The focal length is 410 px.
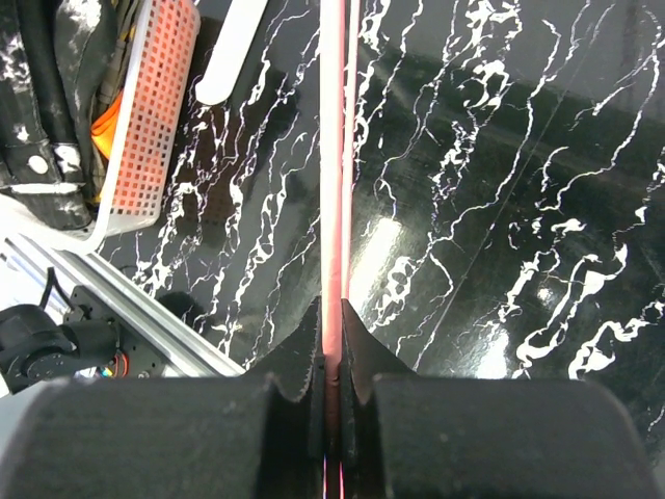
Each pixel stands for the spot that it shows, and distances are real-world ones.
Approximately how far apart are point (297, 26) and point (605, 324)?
0.418 meters

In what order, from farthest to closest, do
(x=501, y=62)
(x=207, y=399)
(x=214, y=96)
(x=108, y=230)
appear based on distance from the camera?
(x=214, y=96)
(x=108, y=230)
(x=501, y=62)
(x=207, y=399)

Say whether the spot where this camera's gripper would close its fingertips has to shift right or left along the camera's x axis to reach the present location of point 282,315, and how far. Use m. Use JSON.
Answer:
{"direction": "left", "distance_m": 0.058}

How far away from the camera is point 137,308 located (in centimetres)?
54.4

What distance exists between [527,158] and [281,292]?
0.904ft

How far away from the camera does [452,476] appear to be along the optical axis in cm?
2.9

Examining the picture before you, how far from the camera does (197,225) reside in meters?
0.501

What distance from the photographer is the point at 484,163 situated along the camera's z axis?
0.359 metres

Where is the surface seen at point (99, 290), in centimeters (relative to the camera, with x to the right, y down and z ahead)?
(-33.8, 5.2, 57.6)

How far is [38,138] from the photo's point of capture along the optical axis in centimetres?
38.1

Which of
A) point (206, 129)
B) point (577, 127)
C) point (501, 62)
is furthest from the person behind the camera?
point (206, 129)

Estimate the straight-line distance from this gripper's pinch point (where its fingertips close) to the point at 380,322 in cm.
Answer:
25.7

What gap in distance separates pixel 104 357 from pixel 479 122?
0.524m

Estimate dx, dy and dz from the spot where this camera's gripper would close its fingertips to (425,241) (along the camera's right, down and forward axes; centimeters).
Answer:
(8.5, -3.1, 23.1)

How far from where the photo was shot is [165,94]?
1.536ft

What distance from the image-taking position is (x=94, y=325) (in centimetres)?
52.2

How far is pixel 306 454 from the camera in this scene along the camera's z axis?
2.29 inches

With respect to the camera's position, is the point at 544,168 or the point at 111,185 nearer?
the point at 544,168

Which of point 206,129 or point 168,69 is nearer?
point 168,69

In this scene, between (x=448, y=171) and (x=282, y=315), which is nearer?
(x=448, y=171)

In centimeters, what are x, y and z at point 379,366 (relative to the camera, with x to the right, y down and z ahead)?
(0.9, 2.3, 8.4)

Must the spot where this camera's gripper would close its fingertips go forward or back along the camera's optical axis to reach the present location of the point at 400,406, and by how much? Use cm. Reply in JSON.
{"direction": "back", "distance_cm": 11.7}

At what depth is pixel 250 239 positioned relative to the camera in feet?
1.530

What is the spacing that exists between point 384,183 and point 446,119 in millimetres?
81

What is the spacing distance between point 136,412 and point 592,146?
38.0 centimetres

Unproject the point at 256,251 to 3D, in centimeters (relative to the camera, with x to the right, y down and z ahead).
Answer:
(-9.1, -0.3, 46.3)

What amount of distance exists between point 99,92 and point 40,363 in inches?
11.63
